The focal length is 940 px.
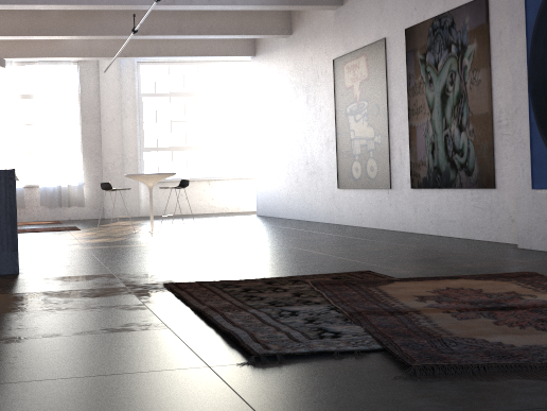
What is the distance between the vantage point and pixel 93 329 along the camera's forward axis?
16.6 ft

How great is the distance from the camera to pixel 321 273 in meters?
7.63

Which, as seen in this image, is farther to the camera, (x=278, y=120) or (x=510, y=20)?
(x=278, y=120)

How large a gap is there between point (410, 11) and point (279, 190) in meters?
7.20

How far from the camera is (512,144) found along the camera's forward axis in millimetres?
9952

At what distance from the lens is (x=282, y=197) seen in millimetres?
18717

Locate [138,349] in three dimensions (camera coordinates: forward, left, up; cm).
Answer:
(439, 63, -67)

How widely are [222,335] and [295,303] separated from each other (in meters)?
1.05

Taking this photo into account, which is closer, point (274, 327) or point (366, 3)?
point (274, 327)

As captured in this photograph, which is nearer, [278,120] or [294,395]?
[294,395]

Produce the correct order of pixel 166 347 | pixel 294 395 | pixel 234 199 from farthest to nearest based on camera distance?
pixel 234 199 > pixel 166 347 > pixel 294 395

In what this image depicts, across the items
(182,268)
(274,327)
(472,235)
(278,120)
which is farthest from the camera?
(278,120)

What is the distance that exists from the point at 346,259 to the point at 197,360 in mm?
4847

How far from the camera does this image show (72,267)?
9.03 meters

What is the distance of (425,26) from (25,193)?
12739mm

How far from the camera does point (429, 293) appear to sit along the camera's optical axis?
5900mm

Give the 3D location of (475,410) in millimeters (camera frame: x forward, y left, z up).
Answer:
(3097, -653, -662)

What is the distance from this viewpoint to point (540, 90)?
8.94m

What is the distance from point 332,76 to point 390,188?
118 inches

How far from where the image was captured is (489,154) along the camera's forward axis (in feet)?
34.2

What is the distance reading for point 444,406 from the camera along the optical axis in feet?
10.4

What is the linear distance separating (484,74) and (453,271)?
12.1 feet

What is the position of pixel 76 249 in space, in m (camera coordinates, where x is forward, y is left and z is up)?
(11.64, 2.46, -0.54)
